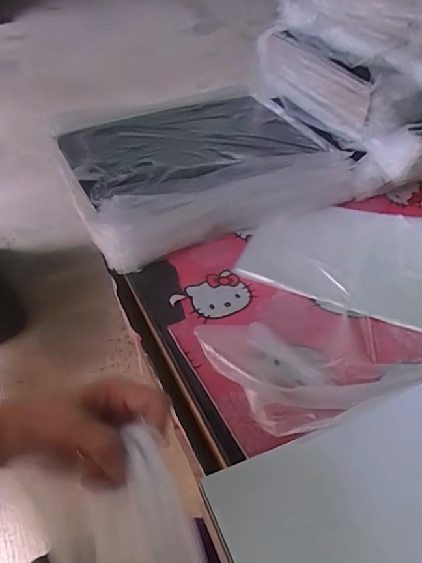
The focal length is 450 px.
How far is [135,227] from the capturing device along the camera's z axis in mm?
577

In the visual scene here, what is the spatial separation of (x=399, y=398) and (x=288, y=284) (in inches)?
8.86

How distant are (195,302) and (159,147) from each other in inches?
10.72

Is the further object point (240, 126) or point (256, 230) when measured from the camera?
point (240, 126)

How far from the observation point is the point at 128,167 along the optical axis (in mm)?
657

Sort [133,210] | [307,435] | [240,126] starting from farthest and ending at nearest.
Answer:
[240,126] > [133,210] > [307,435]

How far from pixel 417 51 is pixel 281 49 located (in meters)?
0.273

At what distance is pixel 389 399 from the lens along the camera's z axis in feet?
1.418

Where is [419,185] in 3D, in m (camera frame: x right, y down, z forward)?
(0.373, -0.172, 0.801)

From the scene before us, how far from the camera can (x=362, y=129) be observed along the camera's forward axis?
0.685 m

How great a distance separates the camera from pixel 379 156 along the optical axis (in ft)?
2.293

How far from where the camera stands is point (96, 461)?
0.301 meters

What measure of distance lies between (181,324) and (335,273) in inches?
8.90

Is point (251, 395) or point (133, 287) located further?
point (133, 287)

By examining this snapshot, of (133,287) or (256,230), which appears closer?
(133,287)

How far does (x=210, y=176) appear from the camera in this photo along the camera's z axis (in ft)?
2.020

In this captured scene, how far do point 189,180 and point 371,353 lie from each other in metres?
0.319

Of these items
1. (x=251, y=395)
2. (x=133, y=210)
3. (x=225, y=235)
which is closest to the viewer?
(x=251, y=395)

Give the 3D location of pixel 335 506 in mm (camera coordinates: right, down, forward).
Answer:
(113, 204, 406)

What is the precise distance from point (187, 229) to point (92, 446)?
1.230 feet

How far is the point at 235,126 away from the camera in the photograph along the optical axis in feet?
2.536

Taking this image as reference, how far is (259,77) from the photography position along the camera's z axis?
856 millimetres

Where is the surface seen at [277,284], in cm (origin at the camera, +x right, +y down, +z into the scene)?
(8.9, 0.4, 60.4)
